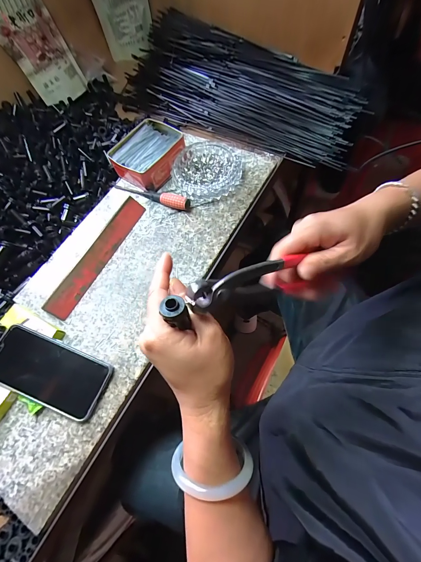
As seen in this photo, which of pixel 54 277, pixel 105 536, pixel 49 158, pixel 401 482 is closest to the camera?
pixel 401 482

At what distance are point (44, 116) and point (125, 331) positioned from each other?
1.836ft

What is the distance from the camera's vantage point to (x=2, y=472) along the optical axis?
0.32m

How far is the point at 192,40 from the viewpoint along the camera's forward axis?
639 mm

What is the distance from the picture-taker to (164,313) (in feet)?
0.60

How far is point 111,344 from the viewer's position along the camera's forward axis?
1.228ft

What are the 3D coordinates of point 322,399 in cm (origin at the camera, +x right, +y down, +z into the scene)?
(11.6, 12.2, 26.8)

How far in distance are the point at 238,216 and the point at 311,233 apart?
22.7cm

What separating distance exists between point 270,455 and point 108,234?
397 millimetres

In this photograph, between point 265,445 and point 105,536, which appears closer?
point 265,445

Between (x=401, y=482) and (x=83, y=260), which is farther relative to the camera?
(x=83, y=260)

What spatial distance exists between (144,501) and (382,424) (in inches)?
15.26

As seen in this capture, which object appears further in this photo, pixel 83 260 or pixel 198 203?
pixel 198 203

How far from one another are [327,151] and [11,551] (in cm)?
74.2

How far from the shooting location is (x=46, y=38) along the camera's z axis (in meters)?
0.57

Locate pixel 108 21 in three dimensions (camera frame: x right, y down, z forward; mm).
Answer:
(-270, -686, 684)

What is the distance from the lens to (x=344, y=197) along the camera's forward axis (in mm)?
1284

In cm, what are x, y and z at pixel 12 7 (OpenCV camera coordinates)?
(-39.6, -54.7, 51.6)

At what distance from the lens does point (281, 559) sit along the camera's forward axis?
0.21 m

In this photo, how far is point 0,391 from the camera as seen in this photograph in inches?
13.65

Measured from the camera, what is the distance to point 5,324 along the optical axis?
0.39 m

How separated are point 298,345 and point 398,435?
348 millimetres

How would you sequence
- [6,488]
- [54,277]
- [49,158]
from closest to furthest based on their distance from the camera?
[6,488], [54,277], [49,158]
